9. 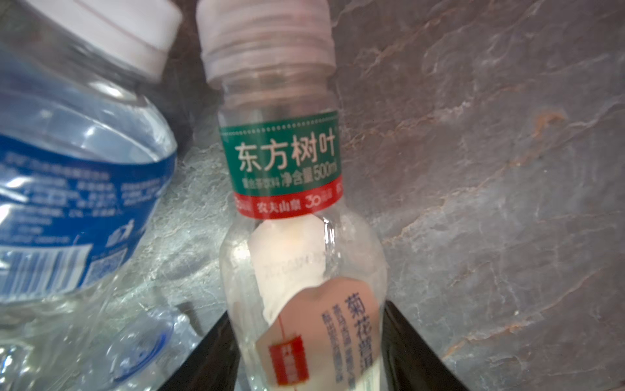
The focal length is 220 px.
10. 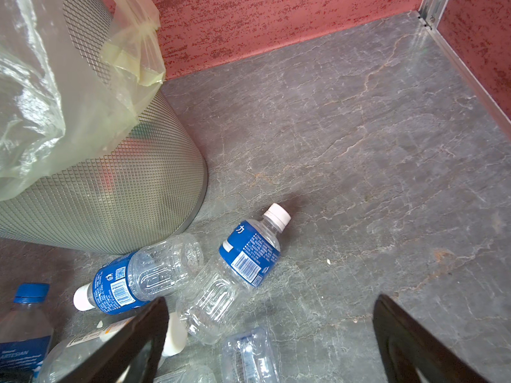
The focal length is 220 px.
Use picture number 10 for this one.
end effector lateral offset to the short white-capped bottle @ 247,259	left: 21 mm
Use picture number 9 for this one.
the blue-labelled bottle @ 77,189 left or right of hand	left
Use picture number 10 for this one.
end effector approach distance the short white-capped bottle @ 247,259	117 mm
